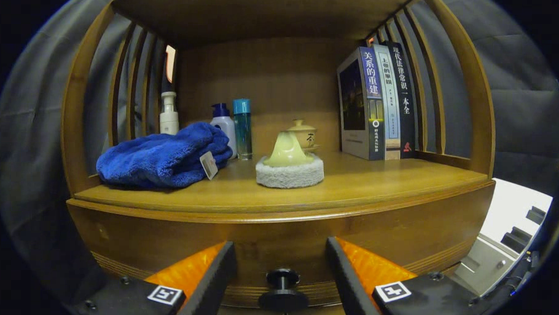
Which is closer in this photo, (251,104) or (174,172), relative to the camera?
(174,172)

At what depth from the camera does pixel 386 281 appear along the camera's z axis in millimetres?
73

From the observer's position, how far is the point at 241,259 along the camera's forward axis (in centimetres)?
14.6

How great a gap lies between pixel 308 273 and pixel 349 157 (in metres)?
0.295

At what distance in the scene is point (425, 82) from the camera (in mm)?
274

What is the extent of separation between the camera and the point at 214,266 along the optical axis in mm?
100

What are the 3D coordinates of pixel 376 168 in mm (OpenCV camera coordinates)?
(142, 18, 270)

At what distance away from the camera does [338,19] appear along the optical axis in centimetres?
37.4

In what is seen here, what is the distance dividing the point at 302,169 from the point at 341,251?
0.106 metres

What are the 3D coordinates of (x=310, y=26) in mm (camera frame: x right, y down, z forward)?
(80, -400, 419)

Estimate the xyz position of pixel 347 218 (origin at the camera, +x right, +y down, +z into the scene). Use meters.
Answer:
(0.053, 0.055, 0.145)

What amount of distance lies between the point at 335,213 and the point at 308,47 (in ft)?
1.756

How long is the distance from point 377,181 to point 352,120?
9.74 inches

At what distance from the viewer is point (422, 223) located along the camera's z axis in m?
0.150

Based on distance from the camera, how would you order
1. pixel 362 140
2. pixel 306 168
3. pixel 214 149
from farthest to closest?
pixel 362 140 → pixel 214 149 → pixel 306 168

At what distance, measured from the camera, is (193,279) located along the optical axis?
8.3 centimetres

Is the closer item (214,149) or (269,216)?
(269,216)

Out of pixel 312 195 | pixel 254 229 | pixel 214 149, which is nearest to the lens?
pixel 254 229

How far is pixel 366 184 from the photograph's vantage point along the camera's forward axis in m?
0.197

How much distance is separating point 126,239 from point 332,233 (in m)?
0.206

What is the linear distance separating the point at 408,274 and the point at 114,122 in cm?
42.3

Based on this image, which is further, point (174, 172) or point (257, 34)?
point (257, 34)

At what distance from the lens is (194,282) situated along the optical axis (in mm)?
80
